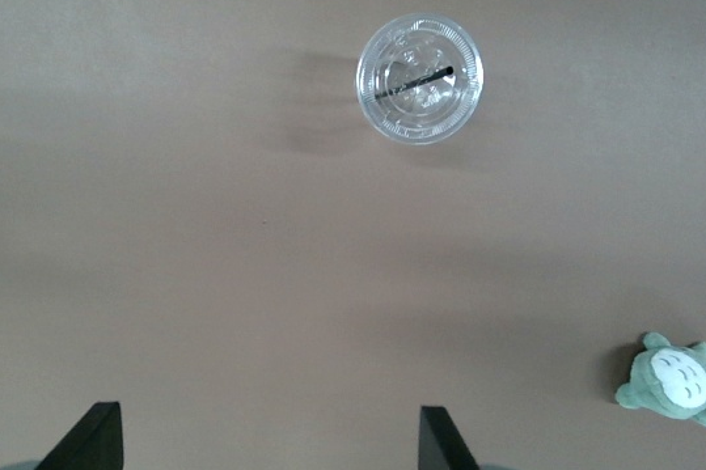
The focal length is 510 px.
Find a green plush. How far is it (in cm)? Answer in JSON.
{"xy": [675, 381], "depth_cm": 53.8}
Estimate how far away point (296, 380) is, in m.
0.60
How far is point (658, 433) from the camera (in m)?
0.60
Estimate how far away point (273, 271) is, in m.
0.57
